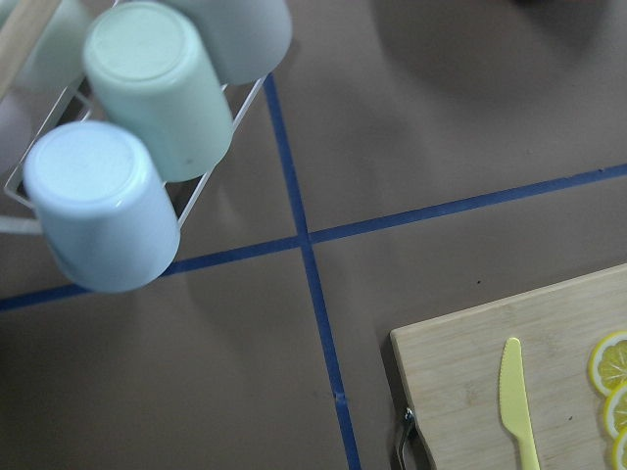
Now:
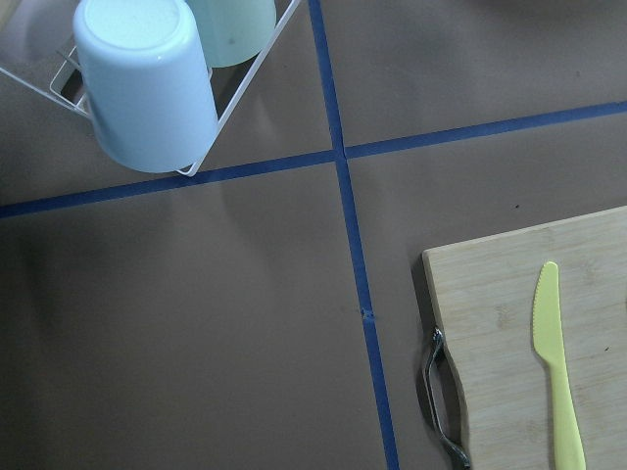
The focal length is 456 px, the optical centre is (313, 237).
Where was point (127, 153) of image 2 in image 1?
[88, 281]
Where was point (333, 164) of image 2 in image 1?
[298, 249]
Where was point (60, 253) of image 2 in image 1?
[23, 355]
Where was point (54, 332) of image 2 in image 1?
[20, 437]
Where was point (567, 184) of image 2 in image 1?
[525, 258]
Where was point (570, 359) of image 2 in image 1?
[537, 431]
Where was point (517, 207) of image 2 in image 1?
[479, 282]
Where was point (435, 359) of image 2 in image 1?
[408, 438]
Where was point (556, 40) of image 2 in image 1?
[507, 120]
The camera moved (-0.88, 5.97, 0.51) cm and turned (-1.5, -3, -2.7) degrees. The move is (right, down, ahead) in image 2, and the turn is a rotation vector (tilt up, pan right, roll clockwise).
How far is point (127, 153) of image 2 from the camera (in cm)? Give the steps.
Match in image 1: (88, 281)
Lens distortion: small
With the camera's turn undone = (88, 281) rotated by (1.5, 3, 2.7) degrees = (116, 258)
Disparity in y = 258 - 153 = 105 px
Pixels from centre = 258 - 237 = 21 px
Depth = (focal length × move down - pixels from centre × move ahead) / disparity = (456 × 5.97 - 21 × 0.51) / 105 = (2722.32 - 10.71) / 105 = 2711.61 / 105 = 25.8 cm
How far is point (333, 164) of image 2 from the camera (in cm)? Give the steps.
Match in image 1: (298, 249)
Lens distortion: small
With the camera's turn undone = (298, 249) rotated by (1.5, 3, 2.7) degrees = (322, 237)
Disparity in y = 237 - 164 = 73 px
Pixels from centre = 237 - 237 = 0 px
Depth = (focal length × move down - pixels from centre × move ahead) / disparity = (456 × 5.97 - 0 × 0.51) / 73 = (2722.32 - 0) / 73 = 2722.32 / 73 = 37.3 cm
